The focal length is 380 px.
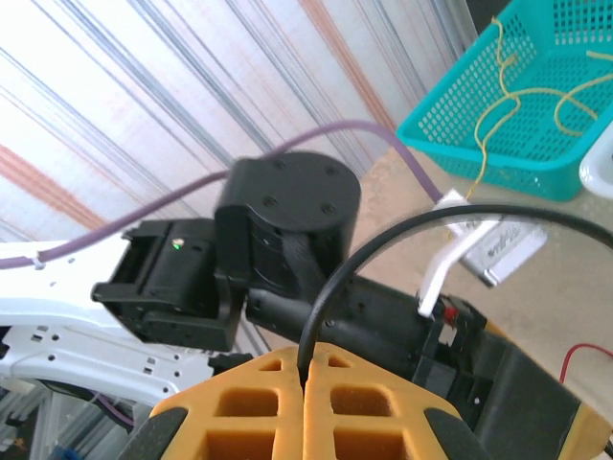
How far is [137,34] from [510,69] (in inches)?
23.28

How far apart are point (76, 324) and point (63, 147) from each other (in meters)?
0.414

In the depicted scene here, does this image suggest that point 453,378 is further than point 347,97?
No

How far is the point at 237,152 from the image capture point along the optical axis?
683 millimetres

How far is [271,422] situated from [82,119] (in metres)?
0.627

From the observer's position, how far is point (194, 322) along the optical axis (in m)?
0.216

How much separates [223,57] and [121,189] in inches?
10.79

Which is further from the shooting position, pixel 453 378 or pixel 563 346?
pixel 563 346

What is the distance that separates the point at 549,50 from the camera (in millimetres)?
622

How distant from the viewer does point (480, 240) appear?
0.666 feet

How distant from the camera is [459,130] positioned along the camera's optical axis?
609 millimetres

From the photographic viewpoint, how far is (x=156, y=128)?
610 millimetres

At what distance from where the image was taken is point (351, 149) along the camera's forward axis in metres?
0.788

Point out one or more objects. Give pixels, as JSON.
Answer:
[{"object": "black cable", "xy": [402, 225]}, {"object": "teal basket", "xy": [450, 139]}]

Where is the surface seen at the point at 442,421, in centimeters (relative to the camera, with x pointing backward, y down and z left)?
(-6.1, 3.1, -2.2)

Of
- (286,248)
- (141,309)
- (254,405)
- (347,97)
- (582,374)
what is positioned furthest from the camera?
(347,97)

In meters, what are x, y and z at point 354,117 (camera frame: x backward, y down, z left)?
(-0.764, -0.223, -0.103)

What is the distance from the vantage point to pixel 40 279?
0.244m
